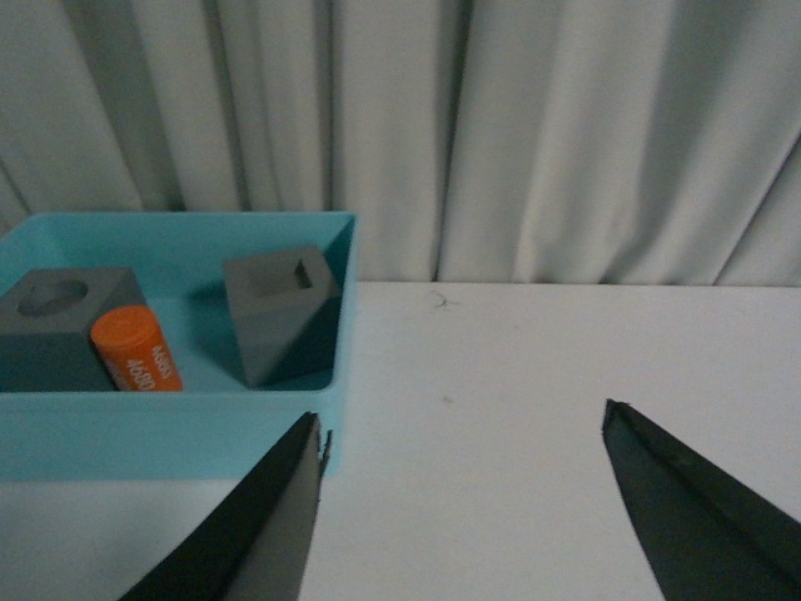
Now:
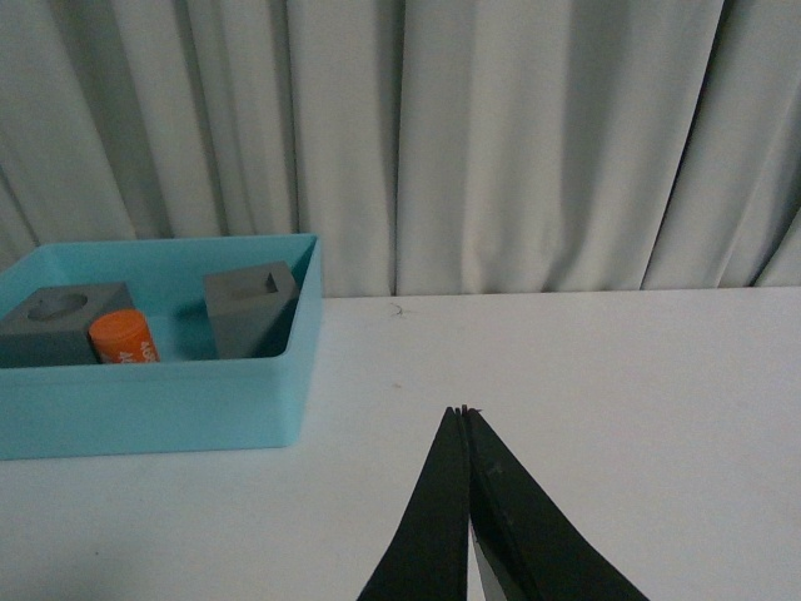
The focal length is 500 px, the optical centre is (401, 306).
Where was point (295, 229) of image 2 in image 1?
[328, 203]
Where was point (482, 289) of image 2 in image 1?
[534, 278]
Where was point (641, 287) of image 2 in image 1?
[715, 282]
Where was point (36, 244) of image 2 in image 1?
[27, 213]
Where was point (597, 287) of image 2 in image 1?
[666, 281]
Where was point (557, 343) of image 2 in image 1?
[626, 351]
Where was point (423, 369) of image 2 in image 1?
[476, 379]
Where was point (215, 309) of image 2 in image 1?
[239, 309]
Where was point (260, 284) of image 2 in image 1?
[291, 275]
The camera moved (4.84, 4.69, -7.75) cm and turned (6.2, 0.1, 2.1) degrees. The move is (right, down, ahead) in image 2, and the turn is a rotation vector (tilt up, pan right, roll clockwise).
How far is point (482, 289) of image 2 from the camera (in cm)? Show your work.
Same point in image 1: (534, 278)
Lens distortion: small
Corrected for the turn = (534, 278) rotated by (-6.2, -0.1, -2.1) degrees = (533, 327)
Disparity in x = 533 - 482 = 51 px
Pixels from centre = 533 - 401 = 132 px
Depth = (focal length · move right - pixels from centre · move ahead) / disparity = (500 · 4.84 - 132 · (-7.75)) / 51 = (2420 - (-1023)) / 51 = 3443 / 51 = 67.5 cm
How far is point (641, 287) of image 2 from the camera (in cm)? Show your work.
Same point in image 1: (715, 282)
Lens distortion: small
Corrected for the turn = (715, 282) rotated by (-6.2, -0.1, -2.1) degrees = (714, 325)
Disparity in x = 714 - 641 = 73 px
Pixels from centre = 714 - 401 = 313 px
Depth = (focal length · move right - pixels from centre · move ahead) / disparity = (500 · 4.84 - 313 · (-7.75)) / 73 = (2420 - (-2425.75)) / 73 = 4845.75 / 73 = 66.4 cm
